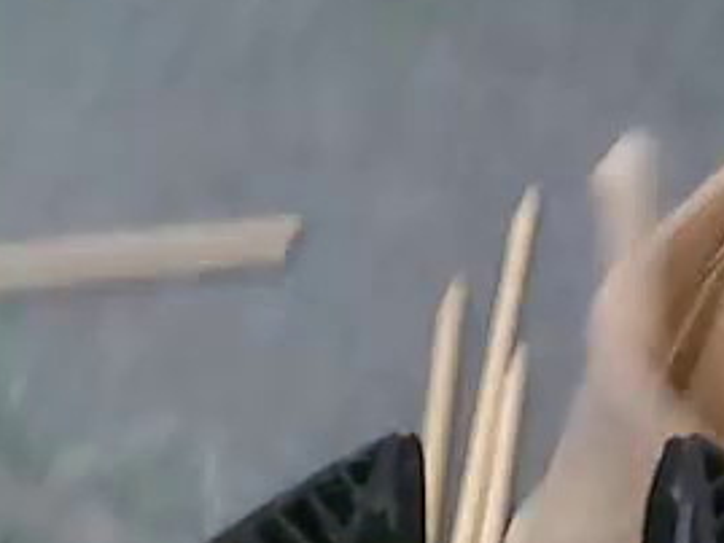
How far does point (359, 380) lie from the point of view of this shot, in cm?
33.8 cm

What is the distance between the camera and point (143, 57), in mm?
387 mm

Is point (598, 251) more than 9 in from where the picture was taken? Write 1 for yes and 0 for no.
1

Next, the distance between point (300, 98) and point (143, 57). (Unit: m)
0.050 m

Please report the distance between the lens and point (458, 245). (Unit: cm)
35.7 cm

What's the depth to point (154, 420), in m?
0.334 m

